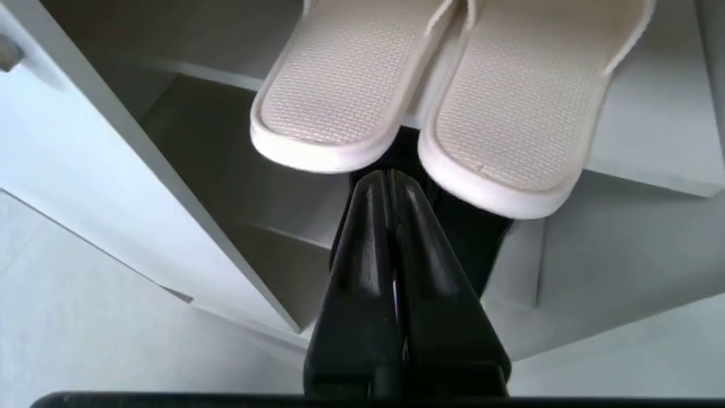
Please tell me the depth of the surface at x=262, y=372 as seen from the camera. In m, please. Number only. 0.722
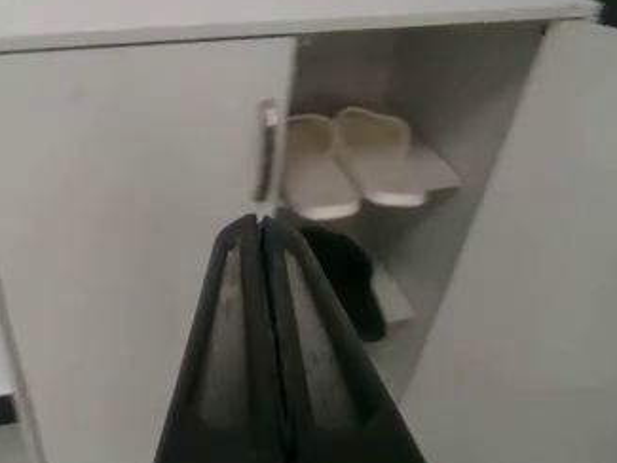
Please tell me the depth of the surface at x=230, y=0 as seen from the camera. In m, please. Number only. 0.488
